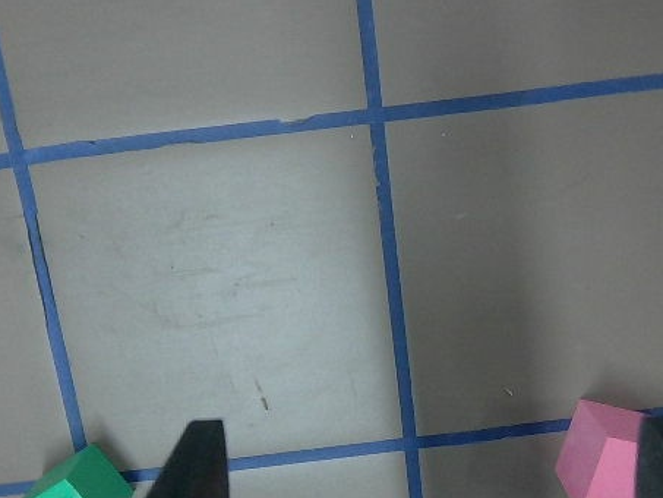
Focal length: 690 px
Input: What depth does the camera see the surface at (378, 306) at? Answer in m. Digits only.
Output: 0.479
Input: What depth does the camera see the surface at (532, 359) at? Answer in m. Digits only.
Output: 0.482
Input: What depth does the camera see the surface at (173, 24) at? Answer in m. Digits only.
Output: 0.448
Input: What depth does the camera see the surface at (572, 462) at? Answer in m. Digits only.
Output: 0.470
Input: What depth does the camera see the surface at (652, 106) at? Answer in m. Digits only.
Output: 0.444
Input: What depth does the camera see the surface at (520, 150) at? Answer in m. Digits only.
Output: 0.454
